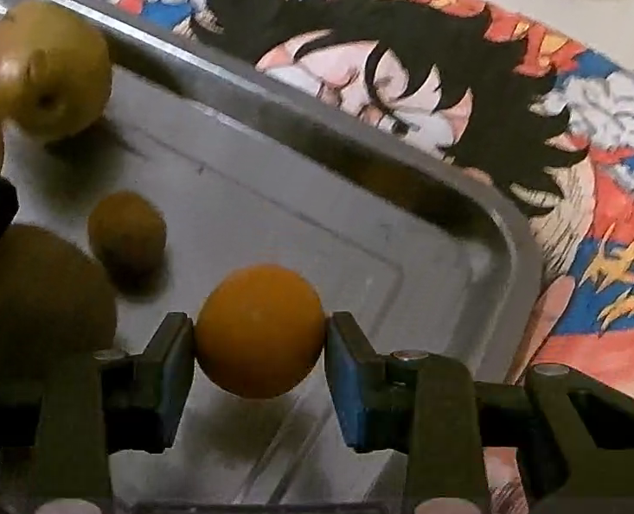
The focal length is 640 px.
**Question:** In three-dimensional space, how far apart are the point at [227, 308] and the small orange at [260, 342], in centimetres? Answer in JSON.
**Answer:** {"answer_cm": 1.1}

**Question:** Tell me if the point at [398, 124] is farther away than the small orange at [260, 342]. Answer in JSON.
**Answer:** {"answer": true}

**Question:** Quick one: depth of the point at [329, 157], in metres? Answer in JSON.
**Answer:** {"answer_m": 0.247}

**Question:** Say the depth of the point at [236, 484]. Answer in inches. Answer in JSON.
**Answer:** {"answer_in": 7.4}

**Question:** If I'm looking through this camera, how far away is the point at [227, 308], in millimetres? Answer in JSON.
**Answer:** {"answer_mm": 145}

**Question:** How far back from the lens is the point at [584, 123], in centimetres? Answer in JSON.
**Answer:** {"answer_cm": 27.8}

